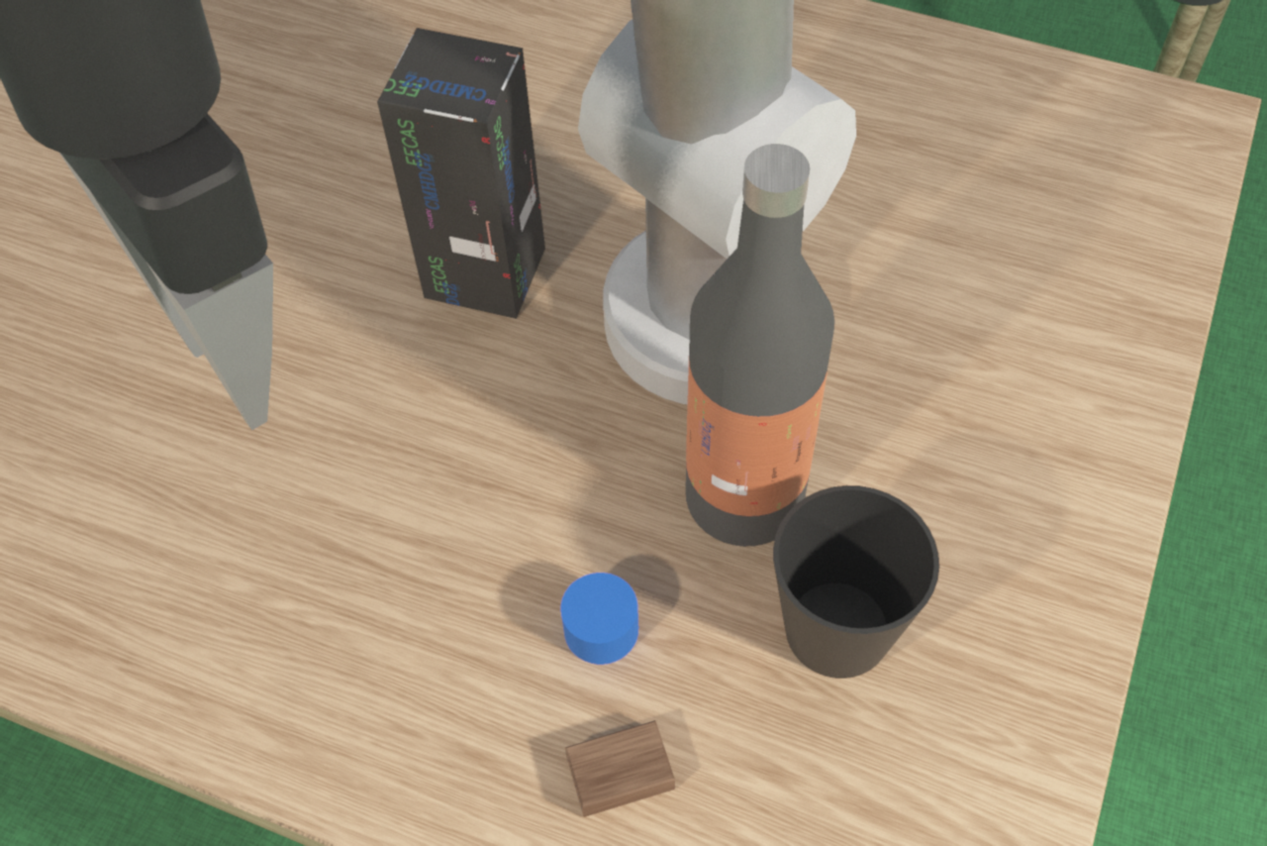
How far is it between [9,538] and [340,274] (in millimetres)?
280

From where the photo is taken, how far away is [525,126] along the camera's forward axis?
881mm

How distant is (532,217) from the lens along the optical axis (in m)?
0.946

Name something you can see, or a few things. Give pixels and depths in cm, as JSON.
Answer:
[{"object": "box", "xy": [465, 168], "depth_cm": 84.6}, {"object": "block", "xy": [620, 768], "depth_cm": 77.5}]

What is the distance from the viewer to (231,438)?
0.919 metres

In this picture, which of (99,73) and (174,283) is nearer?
(99,73)

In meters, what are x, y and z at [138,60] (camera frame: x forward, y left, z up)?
(0.438, 0.156, 0.114)

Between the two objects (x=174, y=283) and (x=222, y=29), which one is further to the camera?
(x=222, y=29)

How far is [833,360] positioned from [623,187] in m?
0.212

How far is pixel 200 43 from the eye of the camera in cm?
46.1

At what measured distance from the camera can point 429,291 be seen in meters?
0.969

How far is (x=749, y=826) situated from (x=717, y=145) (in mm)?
375

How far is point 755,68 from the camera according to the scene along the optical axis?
710 mm

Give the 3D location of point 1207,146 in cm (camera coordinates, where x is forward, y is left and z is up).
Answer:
(104.1, -42.8, 20.6)

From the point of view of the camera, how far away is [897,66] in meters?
1.091

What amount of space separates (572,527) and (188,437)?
26.5 centimetres

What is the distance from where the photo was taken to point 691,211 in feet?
2.533

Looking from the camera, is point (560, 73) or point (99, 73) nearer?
point (99, 73)
